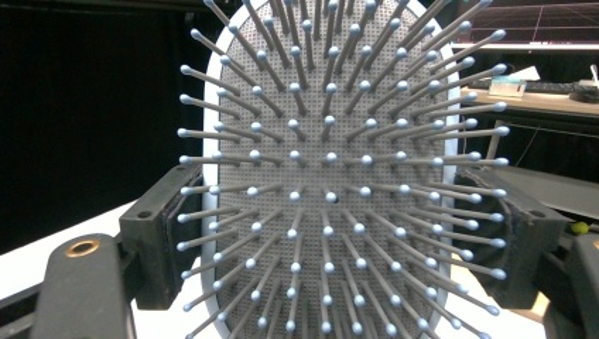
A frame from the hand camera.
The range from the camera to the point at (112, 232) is 42.6 cm.
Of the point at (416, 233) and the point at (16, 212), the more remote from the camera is the point at (16, 212).
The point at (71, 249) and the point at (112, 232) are 42.5 cm apart.
